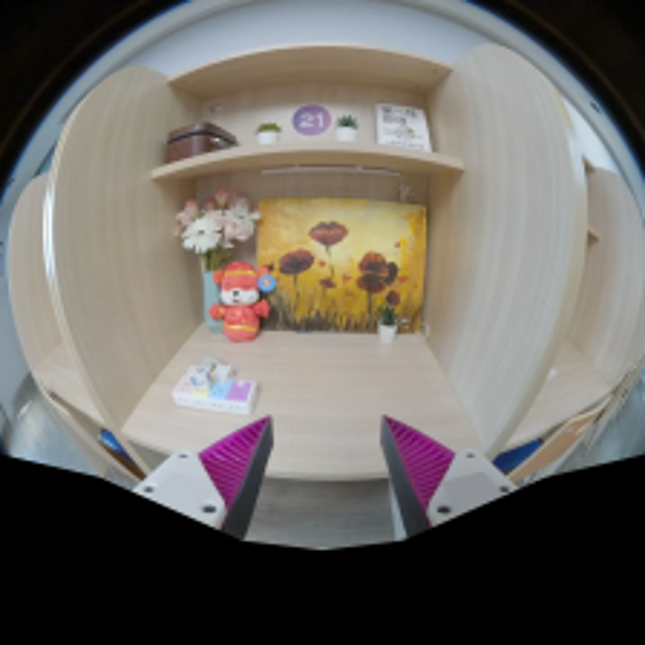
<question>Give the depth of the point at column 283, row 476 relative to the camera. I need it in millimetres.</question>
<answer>367 millimetres or so.</answer>
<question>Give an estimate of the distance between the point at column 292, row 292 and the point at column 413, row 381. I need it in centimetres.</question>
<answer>Best guess: 42.3 centimetres.</answer>
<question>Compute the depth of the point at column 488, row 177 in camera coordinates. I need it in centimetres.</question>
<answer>That's 33.3 centimetres.</answer>
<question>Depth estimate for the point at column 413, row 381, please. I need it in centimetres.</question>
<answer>Roughly 56.9 centimetres.</answer>
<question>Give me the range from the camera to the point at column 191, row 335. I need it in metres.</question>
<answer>0.753 metres or so.</answer>
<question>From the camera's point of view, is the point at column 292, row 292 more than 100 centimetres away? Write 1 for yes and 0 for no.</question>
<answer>0</answer>
